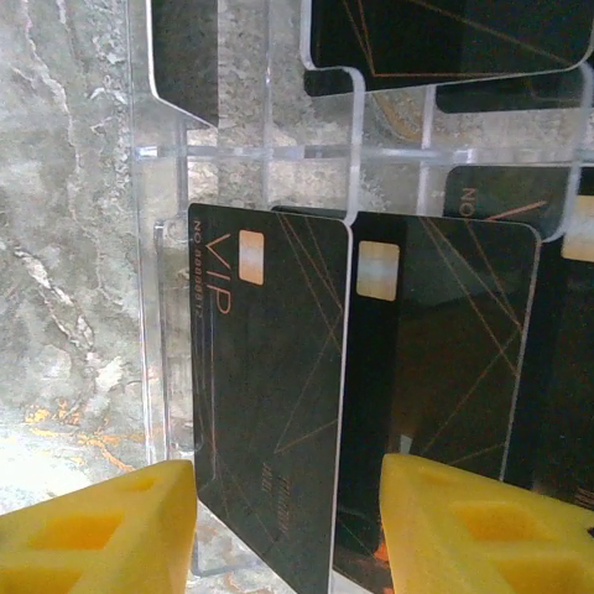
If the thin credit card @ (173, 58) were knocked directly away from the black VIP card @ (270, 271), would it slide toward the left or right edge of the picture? left
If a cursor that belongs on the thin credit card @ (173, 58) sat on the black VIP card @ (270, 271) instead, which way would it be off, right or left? right
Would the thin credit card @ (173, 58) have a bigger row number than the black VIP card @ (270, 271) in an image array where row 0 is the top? no
